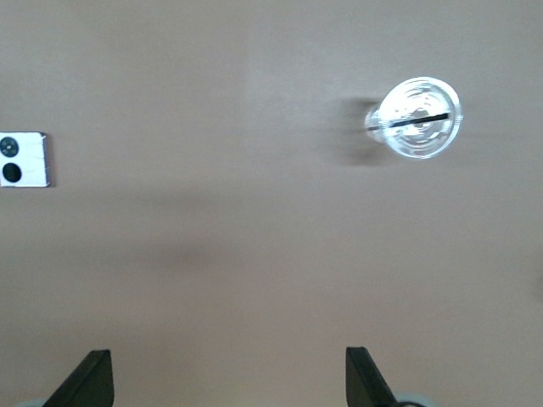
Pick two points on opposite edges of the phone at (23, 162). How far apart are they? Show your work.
Physical span ≈ 8.5 cm
Endpoints: (23, 132), (23, 187)
Span in pixels = 187 - 132 = 55 px
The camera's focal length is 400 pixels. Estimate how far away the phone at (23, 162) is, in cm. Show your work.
Distance = focal length × physical span / span in pixels = 400 × 8.5 / 55 = 61.8 cm
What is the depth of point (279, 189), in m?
0.632
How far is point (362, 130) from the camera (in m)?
0.613
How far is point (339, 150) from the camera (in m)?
0.619
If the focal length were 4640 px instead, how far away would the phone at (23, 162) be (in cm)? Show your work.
Distance = focal length × physical span / span in pixels = 4640 × 8.5 / 55 = 717.1 cm
